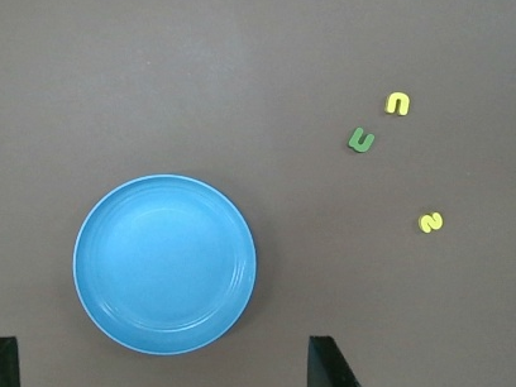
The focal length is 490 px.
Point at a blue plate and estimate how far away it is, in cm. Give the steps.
Position in the image: (165, 259)
Edges: (73, 264), (254, 264)
Span in pixels = 254 − 73 = 181 px
Real span ≈ 19.7 cm
Depth = focal length × real span / span in pixels = 490 × 19.7 / 181 = 53.3 cm
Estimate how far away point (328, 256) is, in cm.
55.8
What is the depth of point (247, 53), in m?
0.548
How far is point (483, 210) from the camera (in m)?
0.560
